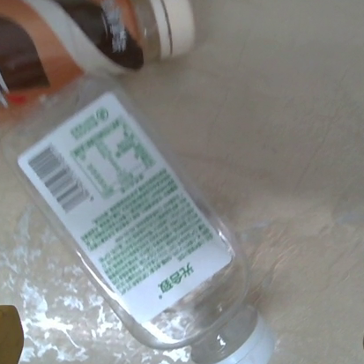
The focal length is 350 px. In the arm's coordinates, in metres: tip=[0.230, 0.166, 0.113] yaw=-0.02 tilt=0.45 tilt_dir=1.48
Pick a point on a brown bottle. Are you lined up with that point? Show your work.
Brown bottle: at (17, 40)
Where the gripper would land: (190, 271)
Error right in the image ≈ -0.070 m
Error up in the image ≈ 0.097 m
Image right, in the arm's axes = (cos(yaw), sin(yaw)) = (cos(-0.02), sin(-0.02)) = (1.000, -0.020)
Image up, in the arm's axes = (-sin(yaw), cos(yaw)) = (0.020, 1.000)
Move = error right × image right + error up × image up = -0.070 × (1.000, -0.020) + 0.097 × (0.020, 1.000) = (-0.068, 0.098) m
New position = tip + move = (0.230, 0.166) + (-0.068, 0.098) = (0.162, 0.264) m
Distance to move = √((-0.068)² + 0.098²) = 0.119 m
Lined up (within 0.02 m)? 0.119 ≥ 0.02, so no
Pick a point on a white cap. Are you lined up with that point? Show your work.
White cap: at (233, 363)
Where the gripper would land: (190, 271)
Error right in the image ≈ 0.020 m
Error up in the image ≈ -0.044 m
Image right, in the arm's axes = (cos(yaw), sin(yaw)) = (cos(-0.02), sin(-0.02)) = (1.000, -0.020)
Image up, in the arm's axes = (-sin(yaw), cos(yaw)) = (0.020, 1.000)
Move = error right × image right + error up × image up = 0.020 × (1.000, -0.020) + (-0.044) × (0.020, 1.000) = (0.019, -0.044) m
New position = tip + move = (0.230, 0.166) + (0.019, -0.044) = (0.249, 0.122) m
Distance to move = √(0.019² + (-0.044)²) = 0.048 m
Lined up (within 0.02 m)? 0.048 ≥ 0.02, so no
